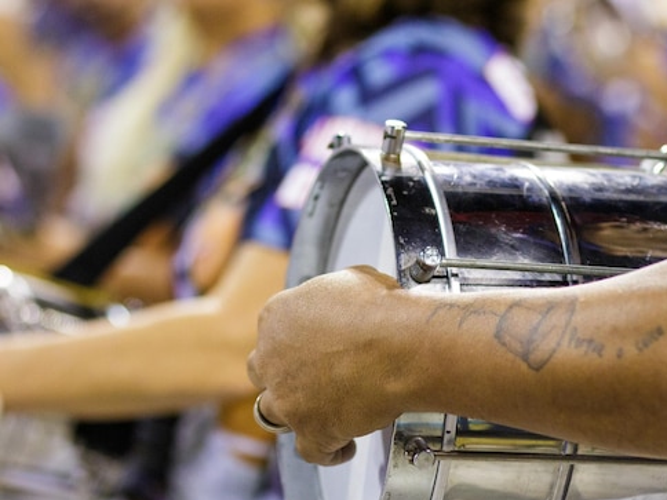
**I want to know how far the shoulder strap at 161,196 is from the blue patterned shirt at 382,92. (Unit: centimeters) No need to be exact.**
Somewhere around 51 centimeters.

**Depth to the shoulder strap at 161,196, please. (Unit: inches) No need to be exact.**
81 inches or so.

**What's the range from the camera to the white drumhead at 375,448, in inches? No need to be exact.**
I'd estimate 45 inches.

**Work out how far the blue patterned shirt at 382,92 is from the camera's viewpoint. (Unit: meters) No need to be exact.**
Roughly 1.62 meters from the viewpoint.

